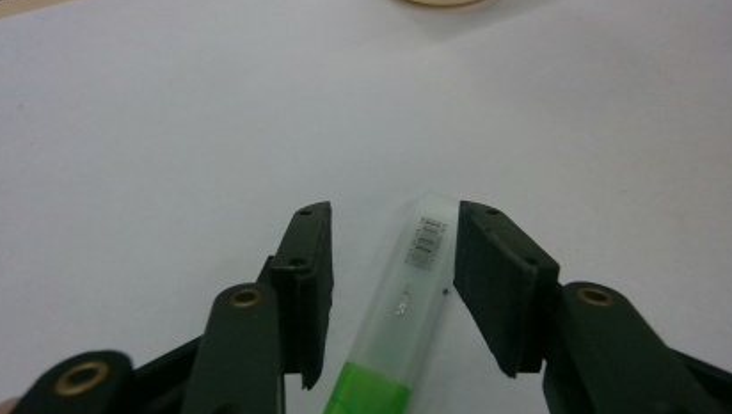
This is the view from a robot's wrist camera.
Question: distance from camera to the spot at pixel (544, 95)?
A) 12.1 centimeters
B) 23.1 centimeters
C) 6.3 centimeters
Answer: B) 23.1 centimeters

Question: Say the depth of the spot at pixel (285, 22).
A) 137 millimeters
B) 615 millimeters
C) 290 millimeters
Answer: C) 290 millimeters

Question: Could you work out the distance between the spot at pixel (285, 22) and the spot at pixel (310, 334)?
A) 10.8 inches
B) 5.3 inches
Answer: A) 10.8 inches

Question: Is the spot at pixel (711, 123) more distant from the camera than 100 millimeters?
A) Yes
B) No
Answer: A) Yes

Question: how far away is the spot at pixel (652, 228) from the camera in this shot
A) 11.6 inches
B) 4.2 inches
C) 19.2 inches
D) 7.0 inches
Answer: D) 7.0 inches

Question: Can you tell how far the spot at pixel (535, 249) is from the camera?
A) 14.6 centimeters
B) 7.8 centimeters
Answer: B) 7.8 centimeters

